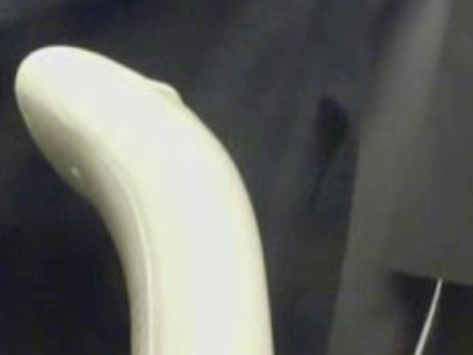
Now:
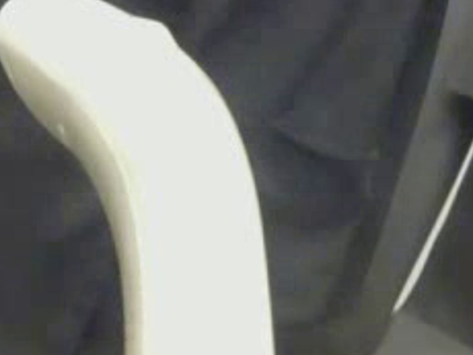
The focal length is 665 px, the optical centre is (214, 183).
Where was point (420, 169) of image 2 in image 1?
out of view
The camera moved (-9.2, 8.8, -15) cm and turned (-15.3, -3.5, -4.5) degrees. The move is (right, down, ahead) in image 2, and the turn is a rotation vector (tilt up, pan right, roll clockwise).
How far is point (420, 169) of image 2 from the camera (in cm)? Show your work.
Same point in image 1: out of view, so can't triangulate
Estimated depth ~ 103.1 cm
